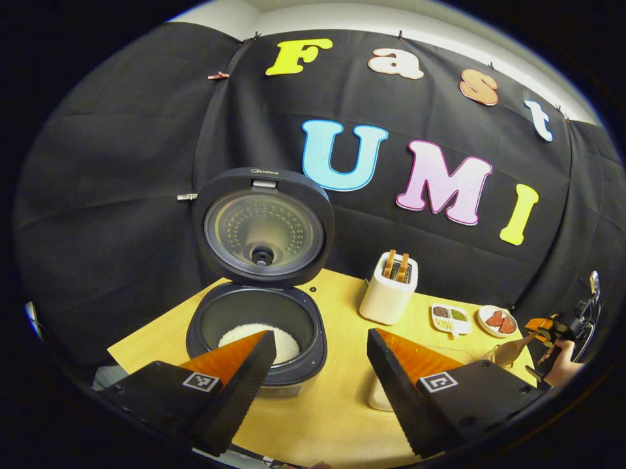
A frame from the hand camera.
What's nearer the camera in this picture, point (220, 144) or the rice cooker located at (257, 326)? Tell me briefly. That would be the rice cooker located at (257, 326).
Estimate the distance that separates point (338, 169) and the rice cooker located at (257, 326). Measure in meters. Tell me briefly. I get 0.655 meters.
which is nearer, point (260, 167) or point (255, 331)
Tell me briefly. Point (255, 331) is closer to the camera.
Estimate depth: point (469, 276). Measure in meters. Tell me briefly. Looks like 0.684 meters.
